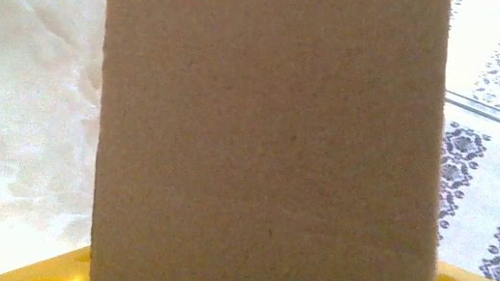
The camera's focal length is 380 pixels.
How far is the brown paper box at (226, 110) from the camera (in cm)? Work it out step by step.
Real span: about 5.0 cm
Edges: (103, 104), (440, 122)
Span in pixels = sqrt((440 - 103)^2 + (122 - 104)^2) = 337 px
Distance from the camera = focal length * real span / span in pixels = 380 * 5.0 / 337 = 5.6 cm
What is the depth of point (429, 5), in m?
0.05
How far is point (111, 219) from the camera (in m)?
0.06
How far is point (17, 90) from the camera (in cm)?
15.0
